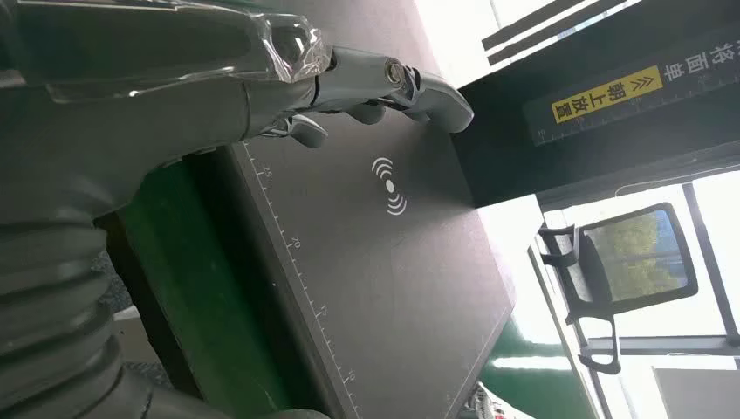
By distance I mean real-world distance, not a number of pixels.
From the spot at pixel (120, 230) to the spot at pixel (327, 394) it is 6.7 in.
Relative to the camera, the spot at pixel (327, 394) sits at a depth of 10.3 in.
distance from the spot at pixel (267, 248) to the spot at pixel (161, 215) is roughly 2.7 in
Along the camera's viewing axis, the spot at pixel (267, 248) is 10.0 in out.
